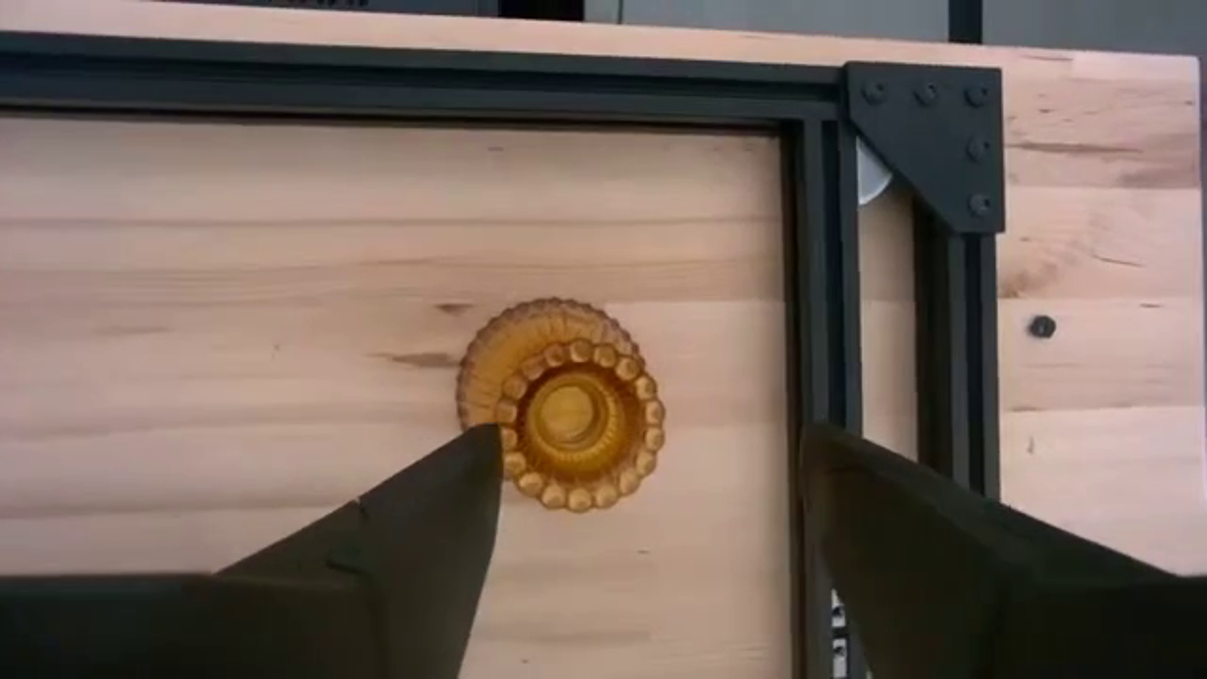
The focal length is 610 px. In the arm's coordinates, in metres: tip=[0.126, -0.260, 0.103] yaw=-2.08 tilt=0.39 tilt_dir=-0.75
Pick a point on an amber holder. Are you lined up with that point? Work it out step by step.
Amber holder: at (561, 400)
Going straight down, the gripper lands at: (632, 427)
Gap right in the picture ~ -0.015 m
Gap up in the picture ~ 0.005 m
Picture right, in the arm's axes = (cos(yaw), sin(yaw)) = (cos(-2.08), sin(-2.08)) = (-0.487, -0.873)
Picture up, in the arm's axes = (-sin(yaw), cos(yaw)) = (0.873, -0.487)
Move = gap right * picture right + gap up * picture up = -0.015 * (-0.487, -0.873) + 0.005 * (0.873, -0.487) = (0.012, 0.011) m
Target = tip + move = (0.126, -0.260) + (0.012, 0.011) = (0.138, -0.249) m
Length of the move = sqrt(0.012**2 + 0.011**2) = 0.016 m
Lined up (within 0.02 m)? 0.016 < 0.02, so yes
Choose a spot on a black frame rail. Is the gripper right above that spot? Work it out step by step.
Black frame rail: at (815, 283)
Going straight down, the gripper lands at: (632, 427)
Gap right in the picture ~ 0.077 m
Gap up in the picture ~ 0.042 m
Picture right, in the arm's axes = (cos(yaw), sin(yaw)) = (cos(-2.08), sin(-2.08)) = (-0.487, -0.873)
Picture up, in the arm's axes = (-sin(yaw), cos(yaw)) = (0.873, -0.487)
Move = gap right * picture right + gap up * picture up = 0.077 * (-0.487, -0.873) + 0.042 * (0.873, -0.487) = (-0.001, -0.088) m
Target = tip + move = (0.126, -0.260) + (-0.001, -0.088) = (0.125, -0.348) m
Length of the move = sqrt((-0.001)**2 + (-0.088)**2) = 0.088 m
Lined up (within 0.02 m)? 0.088 >= 0.02, so no
